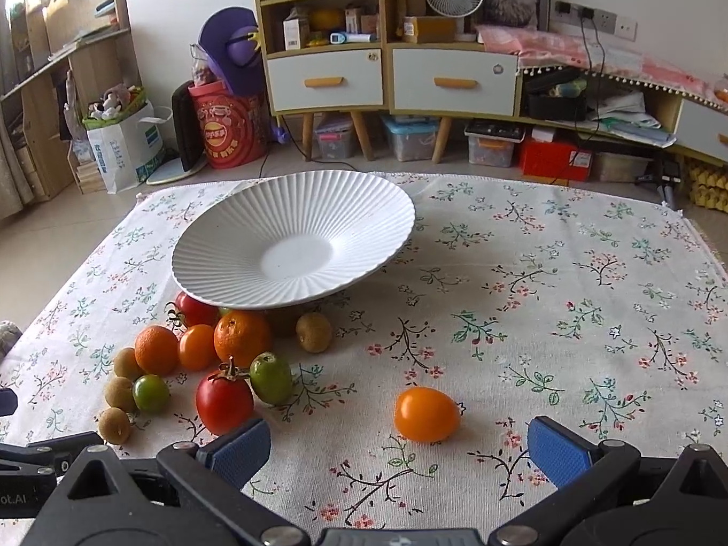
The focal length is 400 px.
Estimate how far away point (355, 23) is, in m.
0.981
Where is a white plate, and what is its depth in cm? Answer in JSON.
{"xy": [293, 238], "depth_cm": 35.8}
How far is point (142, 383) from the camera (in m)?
0.231
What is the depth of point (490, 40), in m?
0.894
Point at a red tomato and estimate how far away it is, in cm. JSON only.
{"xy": [198, 313], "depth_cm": 27.9}
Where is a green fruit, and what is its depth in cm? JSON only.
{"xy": [269, 370], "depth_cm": 22.9}
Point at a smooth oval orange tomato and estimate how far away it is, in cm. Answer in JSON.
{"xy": [427, 414], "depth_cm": 21.4}
